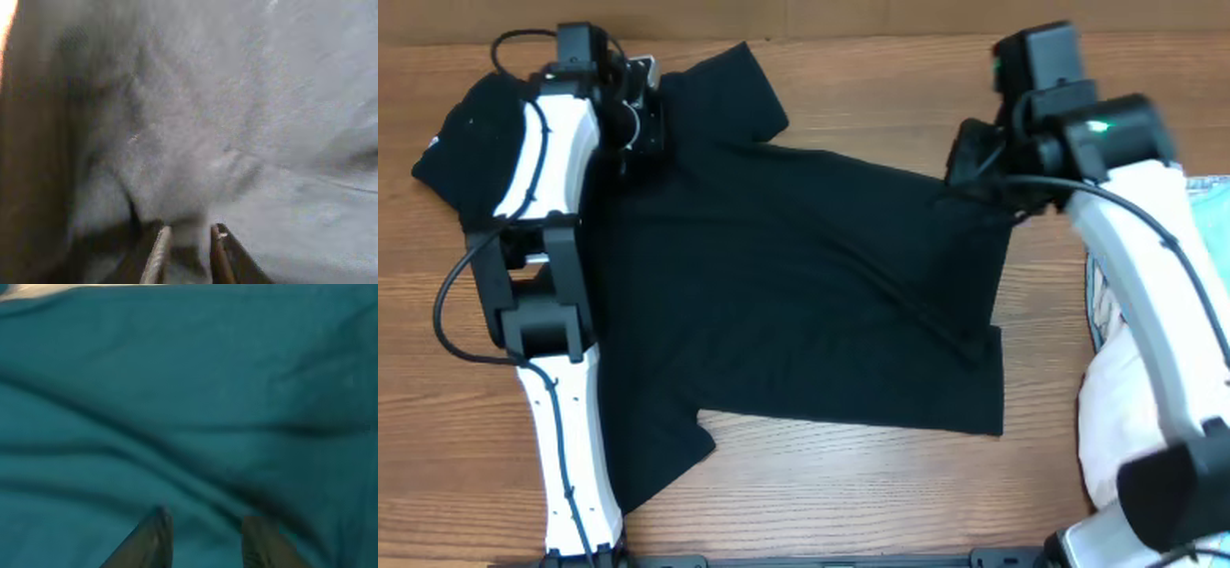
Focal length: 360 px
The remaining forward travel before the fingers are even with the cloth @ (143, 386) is 22.3 centimetres.
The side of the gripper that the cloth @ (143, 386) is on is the left.
